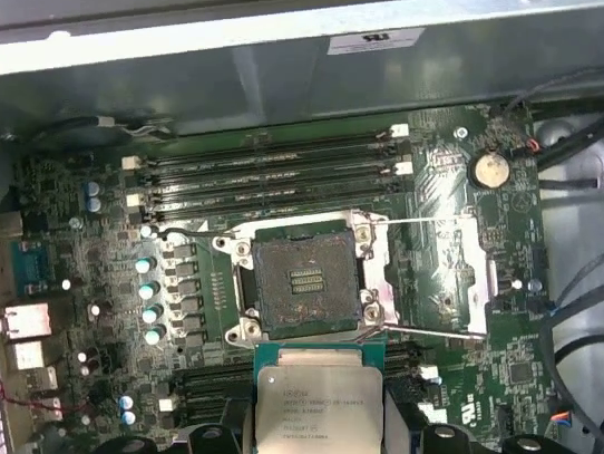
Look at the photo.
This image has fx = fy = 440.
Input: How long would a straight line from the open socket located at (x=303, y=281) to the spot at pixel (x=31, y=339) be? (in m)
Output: 0.150 metres
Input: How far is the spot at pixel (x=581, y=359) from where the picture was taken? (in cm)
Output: 28.3 centimetres
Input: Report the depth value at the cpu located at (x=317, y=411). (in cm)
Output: 14.4 centimetres
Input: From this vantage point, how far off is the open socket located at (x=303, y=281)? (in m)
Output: 0.258 metres
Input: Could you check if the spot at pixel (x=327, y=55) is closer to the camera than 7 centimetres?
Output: no
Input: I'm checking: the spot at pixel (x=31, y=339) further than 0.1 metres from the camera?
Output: yes
